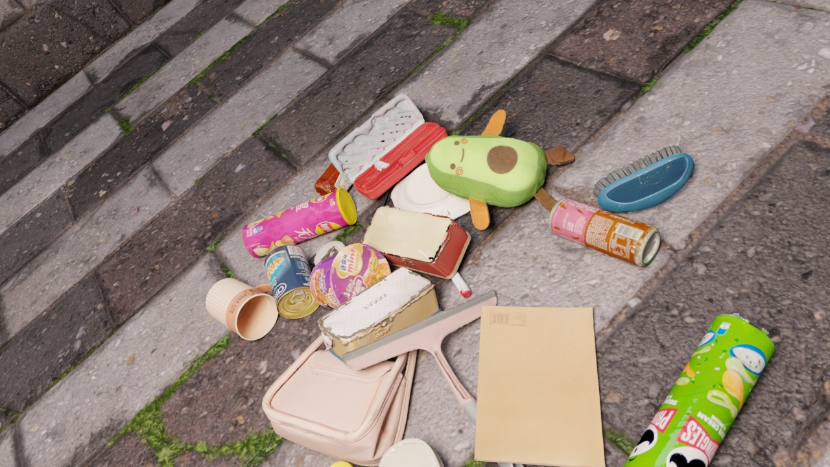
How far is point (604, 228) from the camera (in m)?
0.81
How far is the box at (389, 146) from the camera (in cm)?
112.3
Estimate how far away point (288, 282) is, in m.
0.99
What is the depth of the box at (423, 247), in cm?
95.4
